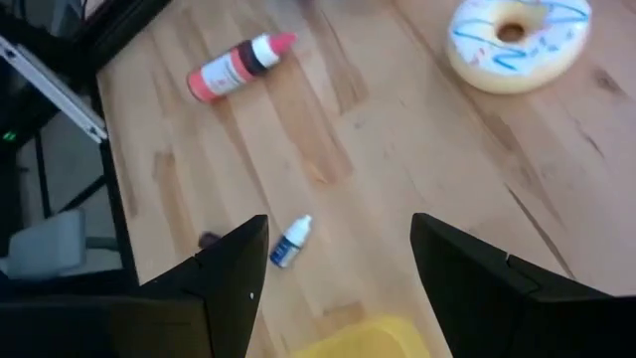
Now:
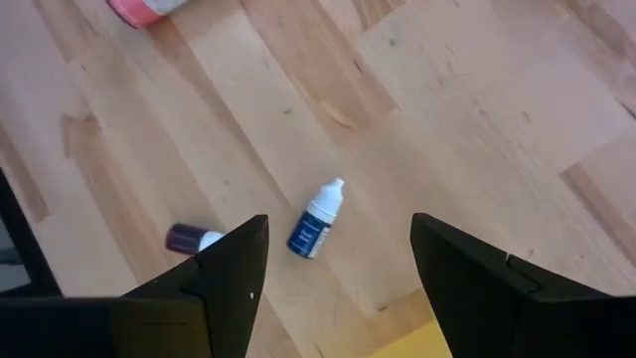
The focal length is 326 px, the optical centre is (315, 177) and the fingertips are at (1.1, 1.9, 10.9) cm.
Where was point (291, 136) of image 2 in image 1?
[286, 183]
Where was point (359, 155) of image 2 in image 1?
[327, 201]
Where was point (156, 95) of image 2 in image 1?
[210, 146]
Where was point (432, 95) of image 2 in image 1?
[379, 166]
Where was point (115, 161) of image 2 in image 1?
[180, 185]
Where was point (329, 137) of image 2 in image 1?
[309, 187]
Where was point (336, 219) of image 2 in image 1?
[303, 243]
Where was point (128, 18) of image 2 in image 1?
[198, 96]
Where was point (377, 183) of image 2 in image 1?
[335, 222]
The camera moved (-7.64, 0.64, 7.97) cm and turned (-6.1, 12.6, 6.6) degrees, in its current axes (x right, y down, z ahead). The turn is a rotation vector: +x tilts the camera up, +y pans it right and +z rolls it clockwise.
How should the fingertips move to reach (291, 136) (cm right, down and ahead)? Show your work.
Match in image 1: (286, 183)
Lens distortion: small
With the camera's turn undone = (286, 183) rotated by (6.1, -12.6, -6.6) degrees = (210, 155)
Parallax in x = 210 − 291 = -81 px
Pixels from centre = 210 − 315 = -105 px
Depth = (focal length × move right − pixels from centre × move ahead) / parallax = (326 × (-7.64) − (-105) × 7.97) / (-81) = (-2490.64 − (-836.85)) / (-81) = -1653.79 / (-81) = 20.4 cm
Right of the camera = (x − centre x) × depth / focal length = (291 − 315) × 20.4 / 326 = -1.5 cm
Down from the camera = (y − centre y) × depth / focal length = (136 − 177) × 20.4 / 326 = -2.6 cm
From the fingertips = (right, down, depth) − fingertips = (-1.5, -2.6, 20.4) − (1.1, 1.9, 10.9) = (-2.6, -4.5, 9.5) cm
Between the fingers? no
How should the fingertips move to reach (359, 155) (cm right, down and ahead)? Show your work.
Match in image 1: (327, 201)
Lens distortion: small
With the camera's turn undone = (327, 201) rotated by (6.1, -12.6, -6.6) degrees = (255, 169)
Parallax in x = 255 − 359 = -104 px
Pixels from centre = 255 − 315 = -60 px
Depth = (focal length × move right − pixels from centre × move ahead) / parallax = (326 × (-7.64) − (-60) × 7.97) / (-104) = (-2490.64 − (-478.2)) / (-104) = -2012.44 / (-104) = 19.4 cm
Right of the camera = (x − centre x) × depth / focal length = (359 − 315) × 19.4 / 326 = 2.6 cm
Down from the camera = (y − centre y) × depth / focal length = (155 − 177) × 19.4 / 326 = -1.3 cm
From the fingertips = (right, down, depth) − fingertips = (2.6, -1.3, 19.4) − (1.1, 1.9, 10.9) = (1.5, -3.2, 8.5) cm
Between the fingers? no
